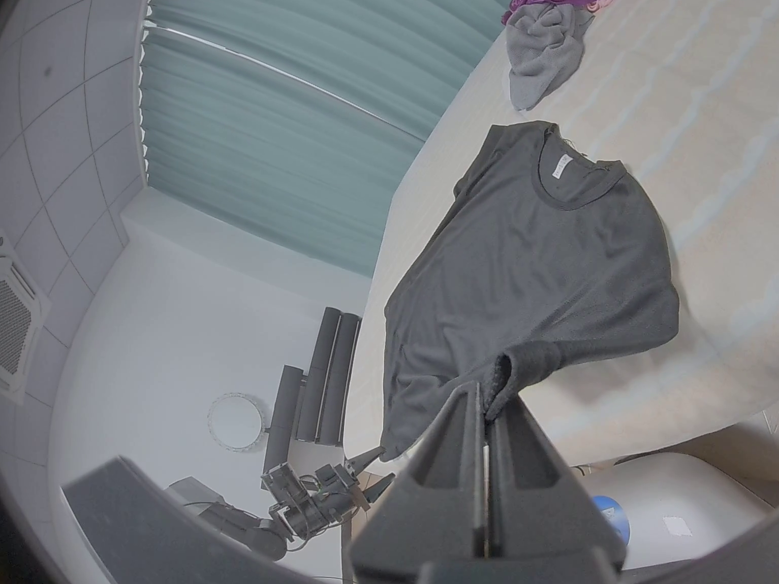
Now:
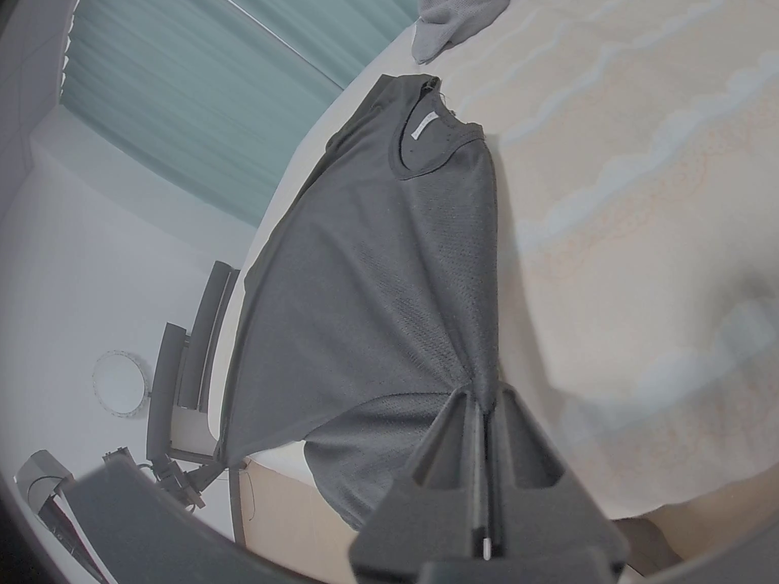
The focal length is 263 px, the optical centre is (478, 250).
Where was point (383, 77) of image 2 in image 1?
[495, 127]
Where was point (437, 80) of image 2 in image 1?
[555, 126]
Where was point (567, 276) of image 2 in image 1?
[715, 247]
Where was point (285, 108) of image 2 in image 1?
[373, 166]
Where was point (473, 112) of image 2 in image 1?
[605, 153]
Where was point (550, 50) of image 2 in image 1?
[650, 94]
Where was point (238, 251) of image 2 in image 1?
[352, 296]
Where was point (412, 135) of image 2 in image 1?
[553, 175]
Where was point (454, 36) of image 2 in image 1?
[550, 85]
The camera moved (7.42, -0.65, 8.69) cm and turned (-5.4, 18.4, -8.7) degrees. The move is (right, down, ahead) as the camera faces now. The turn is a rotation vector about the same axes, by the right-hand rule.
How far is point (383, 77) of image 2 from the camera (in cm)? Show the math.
In image 1: (495, 127)
Lens distortion: too large to triangulate
Depth by eye ≈ 35.8 cm
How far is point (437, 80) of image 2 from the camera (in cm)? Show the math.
In image 1: (555, 126)
Lens distortion: too large to triangulate
Depth by eye ≈ 27.0 cm
